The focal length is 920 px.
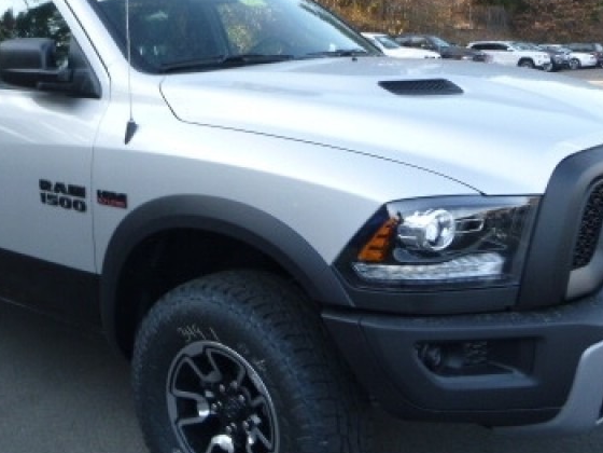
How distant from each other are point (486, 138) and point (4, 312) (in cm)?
356

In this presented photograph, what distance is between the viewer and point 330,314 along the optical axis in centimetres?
266

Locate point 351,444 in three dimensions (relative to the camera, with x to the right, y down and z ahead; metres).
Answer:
(0.15, 0.65, 2.77)

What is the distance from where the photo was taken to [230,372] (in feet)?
9.88

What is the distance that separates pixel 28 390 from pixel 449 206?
98.7 inches

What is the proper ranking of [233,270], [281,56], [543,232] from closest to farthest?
[543,232]
[233,270]
[281,56]

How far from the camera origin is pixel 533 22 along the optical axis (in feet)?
192

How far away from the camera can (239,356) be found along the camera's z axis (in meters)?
2.84

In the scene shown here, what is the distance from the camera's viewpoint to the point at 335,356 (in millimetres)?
2791

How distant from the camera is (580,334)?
258 centimetres

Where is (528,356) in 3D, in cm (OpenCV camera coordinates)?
(62, 35, 259)

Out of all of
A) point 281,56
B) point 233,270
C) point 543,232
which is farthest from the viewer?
point 281,56

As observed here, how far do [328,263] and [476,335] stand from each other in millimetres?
447

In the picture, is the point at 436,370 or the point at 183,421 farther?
the point at 183,421

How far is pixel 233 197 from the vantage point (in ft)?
9.25

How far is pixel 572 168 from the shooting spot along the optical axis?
2.63 metres

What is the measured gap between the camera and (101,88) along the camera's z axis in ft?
10.8

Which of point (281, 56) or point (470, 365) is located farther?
point (281, 56)

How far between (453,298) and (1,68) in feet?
5.90

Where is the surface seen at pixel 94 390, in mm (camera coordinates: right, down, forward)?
(-961, 760, 4240)

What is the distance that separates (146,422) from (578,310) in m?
1.48

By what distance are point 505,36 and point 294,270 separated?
57694 mm

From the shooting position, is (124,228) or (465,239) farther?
(124,228)
